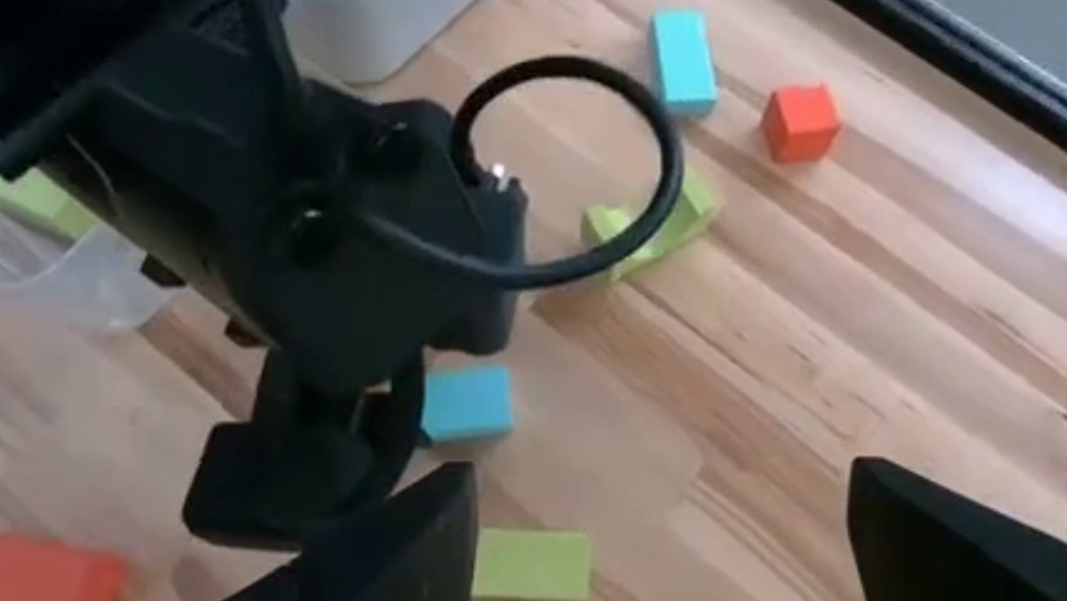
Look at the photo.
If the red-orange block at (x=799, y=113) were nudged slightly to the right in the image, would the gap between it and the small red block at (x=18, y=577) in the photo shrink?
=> no
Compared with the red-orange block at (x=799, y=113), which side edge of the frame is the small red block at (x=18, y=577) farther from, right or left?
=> right
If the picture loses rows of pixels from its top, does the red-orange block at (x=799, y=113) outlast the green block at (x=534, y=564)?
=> no
